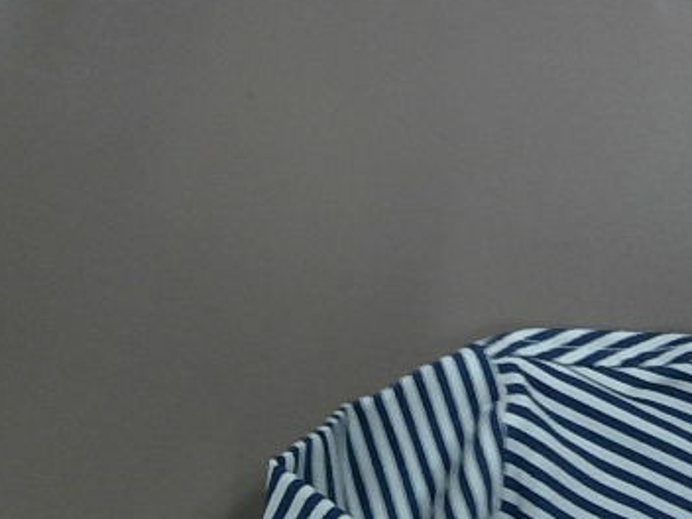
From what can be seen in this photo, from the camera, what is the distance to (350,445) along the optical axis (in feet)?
0.808

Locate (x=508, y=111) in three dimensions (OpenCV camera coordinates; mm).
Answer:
(53, -49, 298)

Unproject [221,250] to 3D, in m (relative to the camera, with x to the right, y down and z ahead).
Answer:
(-0.036, -0.003, 0.274)

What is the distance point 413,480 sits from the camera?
0.240 m

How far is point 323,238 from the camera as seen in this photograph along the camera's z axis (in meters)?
0.277

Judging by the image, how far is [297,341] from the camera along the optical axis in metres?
0.265

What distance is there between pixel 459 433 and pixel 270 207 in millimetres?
90

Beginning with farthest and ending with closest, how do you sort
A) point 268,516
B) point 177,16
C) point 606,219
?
point 177,16, point 606,219, point 268,516

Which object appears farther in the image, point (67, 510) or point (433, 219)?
point (433, 219)

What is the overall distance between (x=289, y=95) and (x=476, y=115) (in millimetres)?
60

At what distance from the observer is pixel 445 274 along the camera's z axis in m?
0.275

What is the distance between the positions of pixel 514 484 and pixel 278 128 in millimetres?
131

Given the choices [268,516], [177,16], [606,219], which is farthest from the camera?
[177,16]

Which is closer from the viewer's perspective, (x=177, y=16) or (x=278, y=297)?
(x=278, y=297)

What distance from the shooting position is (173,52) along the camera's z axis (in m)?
0.300

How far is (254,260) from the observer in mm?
274

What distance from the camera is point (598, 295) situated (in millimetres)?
274

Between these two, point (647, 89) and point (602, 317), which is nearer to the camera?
point (602, 317)

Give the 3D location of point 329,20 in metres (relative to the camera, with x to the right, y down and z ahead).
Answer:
(-0.005, -0.079, 0.308)

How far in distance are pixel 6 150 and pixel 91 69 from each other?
3.6 cm

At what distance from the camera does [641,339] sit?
10.45 inches

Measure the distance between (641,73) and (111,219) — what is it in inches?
7.07
